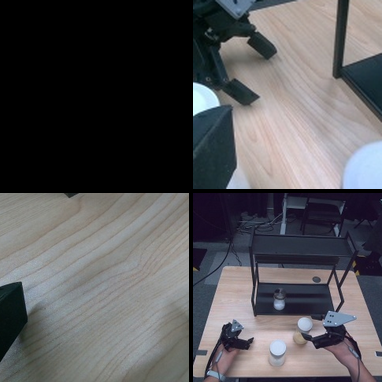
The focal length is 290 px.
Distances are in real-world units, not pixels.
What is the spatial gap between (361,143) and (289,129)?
3.09 inches

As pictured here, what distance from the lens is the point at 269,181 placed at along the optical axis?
10.79 inches

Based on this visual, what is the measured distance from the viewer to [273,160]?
29.0 centimetres

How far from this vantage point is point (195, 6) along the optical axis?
1.000ft

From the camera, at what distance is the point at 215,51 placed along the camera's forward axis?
316 mm

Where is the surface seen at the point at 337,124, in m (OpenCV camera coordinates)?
(0.056, 0.033, 0.319)

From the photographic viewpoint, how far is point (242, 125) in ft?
1.059

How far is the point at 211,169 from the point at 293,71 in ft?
1.020

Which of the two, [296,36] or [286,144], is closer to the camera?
[286,144]

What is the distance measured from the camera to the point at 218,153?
8.6cm

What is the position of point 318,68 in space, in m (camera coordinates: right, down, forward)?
(0.043, -0.035, 0.388)

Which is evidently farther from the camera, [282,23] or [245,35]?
[282,23]

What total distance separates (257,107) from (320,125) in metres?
0.077

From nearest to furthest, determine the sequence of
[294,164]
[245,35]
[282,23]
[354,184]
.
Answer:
1. [354,184]
2. [294,164]
3. [245,35]
4. [282,23]

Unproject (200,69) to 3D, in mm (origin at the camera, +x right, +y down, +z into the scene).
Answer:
(-87, -25, 304)

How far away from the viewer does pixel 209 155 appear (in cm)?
8.0

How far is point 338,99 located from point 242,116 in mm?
114

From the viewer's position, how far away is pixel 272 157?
0.293 meters

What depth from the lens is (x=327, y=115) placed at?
33.0cm

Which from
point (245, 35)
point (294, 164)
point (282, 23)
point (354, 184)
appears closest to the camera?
point (354, 184)

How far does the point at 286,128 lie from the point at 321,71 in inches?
4.15

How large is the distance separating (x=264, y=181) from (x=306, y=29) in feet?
0.866

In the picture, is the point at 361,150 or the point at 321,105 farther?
the point at 321,105
